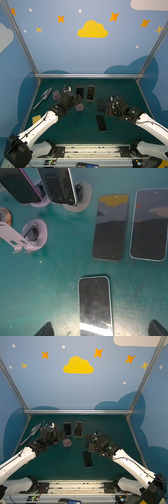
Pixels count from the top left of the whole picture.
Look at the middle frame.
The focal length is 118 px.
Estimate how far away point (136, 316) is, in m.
0.240
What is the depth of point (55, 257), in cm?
30.1
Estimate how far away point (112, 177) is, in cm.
29.7
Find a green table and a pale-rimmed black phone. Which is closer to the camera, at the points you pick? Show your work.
Green table: at (2, 291), depth ≈ 32.3 cm
Pale-rimmed black phone: at (95, 316), depth ≈ 25.4 cm
Comparison: 25.4 < 32.3
Closer: pale-rimmed black phone
